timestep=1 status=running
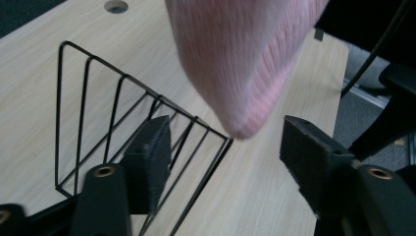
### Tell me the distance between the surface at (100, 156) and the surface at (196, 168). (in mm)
141 mm

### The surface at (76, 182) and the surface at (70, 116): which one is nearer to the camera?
The surface at (76, 182)

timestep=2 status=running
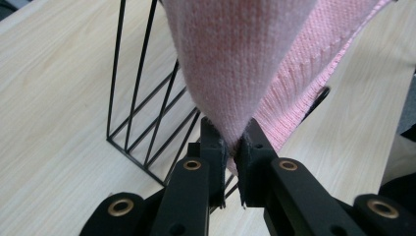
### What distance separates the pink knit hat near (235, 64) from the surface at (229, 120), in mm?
25 mm

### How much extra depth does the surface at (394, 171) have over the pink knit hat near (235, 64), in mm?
359 mm

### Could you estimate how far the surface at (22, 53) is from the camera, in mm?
315 mm

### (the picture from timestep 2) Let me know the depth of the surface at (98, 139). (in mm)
280 mm

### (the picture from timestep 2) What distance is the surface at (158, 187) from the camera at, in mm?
265 mm

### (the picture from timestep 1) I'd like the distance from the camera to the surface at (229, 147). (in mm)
335 mm

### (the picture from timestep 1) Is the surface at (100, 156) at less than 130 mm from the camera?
No

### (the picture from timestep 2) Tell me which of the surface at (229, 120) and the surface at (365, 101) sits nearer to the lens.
The surface at (229, 120)

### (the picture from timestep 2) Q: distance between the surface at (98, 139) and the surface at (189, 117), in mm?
123 mm

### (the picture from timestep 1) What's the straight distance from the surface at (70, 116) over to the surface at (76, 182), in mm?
125 mm

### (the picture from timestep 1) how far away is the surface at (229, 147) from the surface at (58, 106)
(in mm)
228 mm

